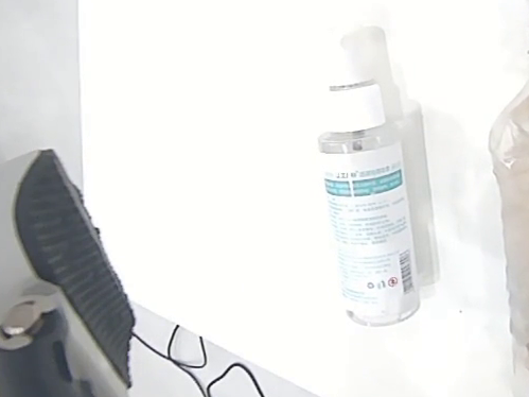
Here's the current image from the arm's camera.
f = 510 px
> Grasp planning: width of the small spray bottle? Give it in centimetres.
3.6
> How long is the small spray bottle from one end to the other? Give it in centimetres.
13.3
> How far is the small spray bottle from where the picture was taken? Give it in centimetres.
22.9
